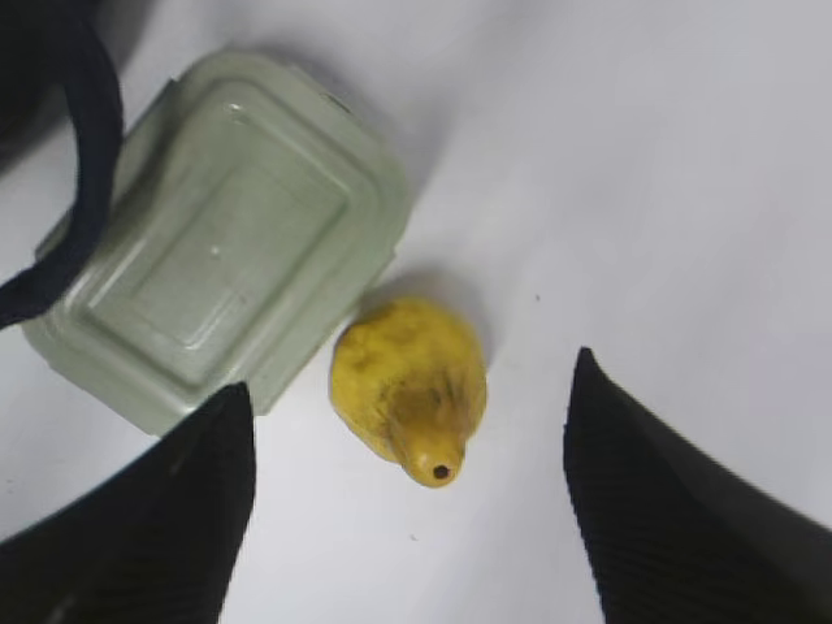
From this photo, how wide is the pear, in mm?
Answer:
67mm
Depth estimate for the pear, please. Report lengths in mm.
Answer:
245mm
